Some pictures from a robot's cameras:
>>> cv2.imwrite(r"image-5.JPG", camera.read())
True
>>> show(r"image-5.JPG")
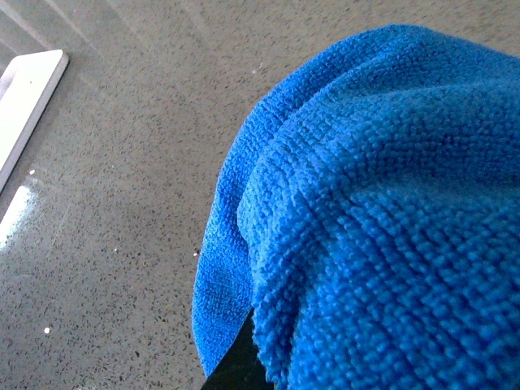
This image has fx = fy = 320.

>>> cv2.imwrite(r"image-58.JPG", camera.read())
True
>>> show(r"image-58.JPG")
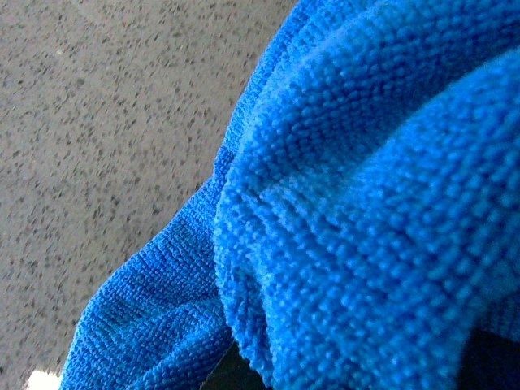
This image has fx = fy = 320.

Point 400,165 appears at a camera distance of 5.9 cm.
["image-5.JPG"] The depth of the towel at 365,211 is 5.6 cm.
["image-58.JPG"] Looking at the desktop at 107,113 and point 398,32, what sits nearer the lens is point 398,32.
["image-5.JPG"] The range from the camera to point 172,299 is 21.2 cm.
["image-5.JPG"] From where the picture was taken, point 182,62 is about 30.9 cm away.
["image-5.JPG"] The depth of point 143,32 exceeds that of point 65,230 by 7.9 cm.
